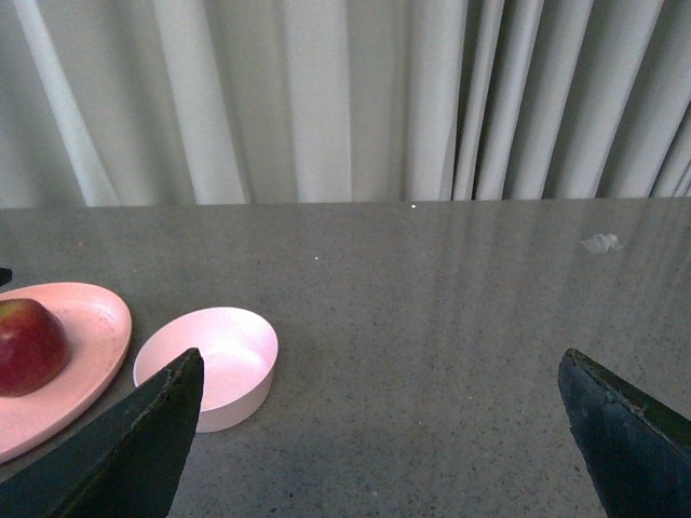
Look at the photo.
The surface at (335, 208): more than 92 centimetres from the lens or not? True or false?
false
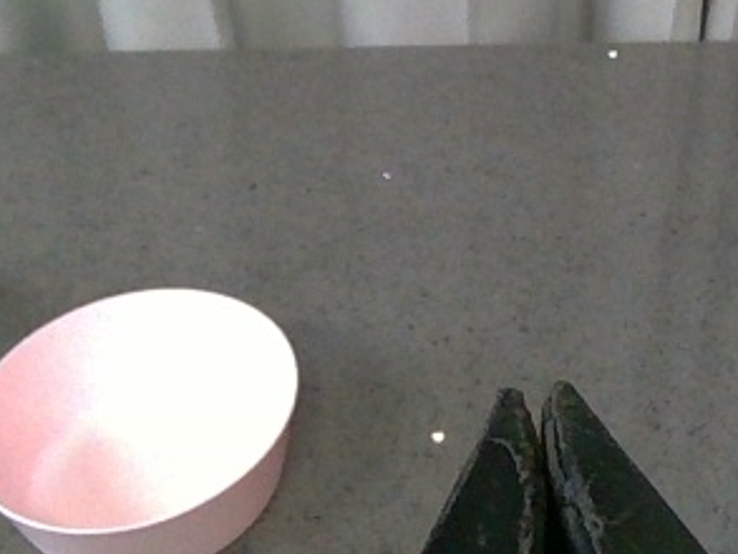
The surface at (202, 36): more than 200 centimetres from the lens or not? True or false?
false
